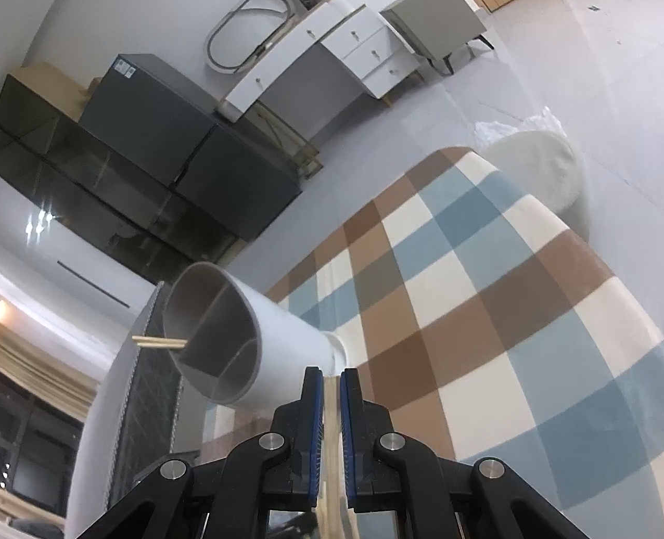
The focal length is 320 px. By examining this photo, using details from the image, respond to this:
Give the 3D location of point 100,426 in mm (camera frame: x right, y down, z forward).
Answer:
(-937, 608, 922)

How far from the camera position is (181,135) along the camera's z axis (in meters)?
1.512

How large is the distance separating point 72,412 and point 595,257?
4.824 meters

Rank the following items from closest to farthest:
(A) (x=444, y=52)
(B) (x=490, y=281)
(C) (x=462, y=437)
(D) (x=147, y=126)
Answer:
(C) (x=462, y=437)
(B) (x=490, y=281)
(A) (x=444, y=52)
(D) (x=147, y=126)

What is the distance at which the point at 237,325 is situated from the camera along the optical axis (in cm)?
28.9

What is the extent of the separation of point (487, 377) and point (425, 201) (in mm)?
240

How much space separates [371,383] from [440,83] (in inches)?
65.29

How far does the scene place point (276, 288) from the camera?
1.822 feet

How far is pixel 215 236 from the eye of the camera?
206.4 centimetres

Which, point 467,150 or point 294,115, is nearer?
point 467,150

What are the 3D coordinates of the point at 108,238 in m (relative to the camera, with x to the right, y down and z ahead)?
(-1.616, -0.261, 1.914)

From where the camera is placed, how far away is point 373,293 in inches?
14.28

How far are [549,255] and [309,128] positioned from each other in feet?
7.189

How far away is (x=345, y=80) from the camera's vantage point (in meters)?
1.948

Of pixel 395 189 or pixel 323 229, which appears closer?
pixel 395 189

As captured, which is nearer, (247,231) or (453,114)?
(453,114)

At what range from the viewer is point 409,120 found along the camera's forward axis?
4.643 feet

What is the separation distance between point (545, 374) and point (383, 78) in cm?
178.7

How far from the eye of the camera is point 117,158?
1596 millimetres

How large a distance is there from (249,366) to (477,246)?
0.780 ft

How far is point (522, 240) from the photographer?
0.823 feet

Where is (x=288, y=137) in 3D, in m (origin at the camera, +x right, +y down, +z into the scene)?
(-0.293, -0.906, 2.046)

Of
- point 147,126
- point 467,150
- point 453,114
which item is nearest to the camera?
point 467,150
